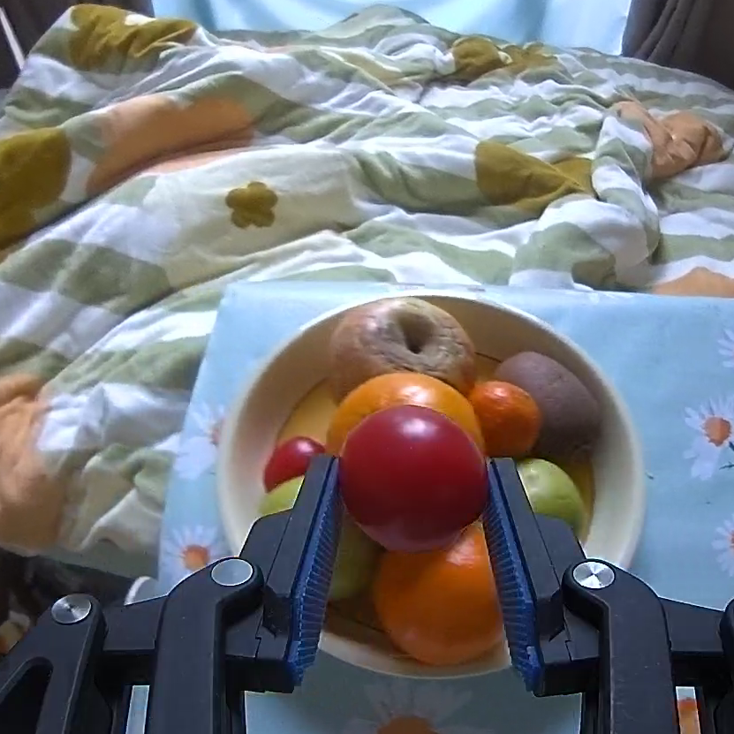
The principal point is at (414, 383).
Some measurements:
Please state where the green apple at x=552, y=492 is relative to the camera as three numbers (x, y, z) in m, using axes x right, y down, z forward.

[0.056, 0.065, 0.210]

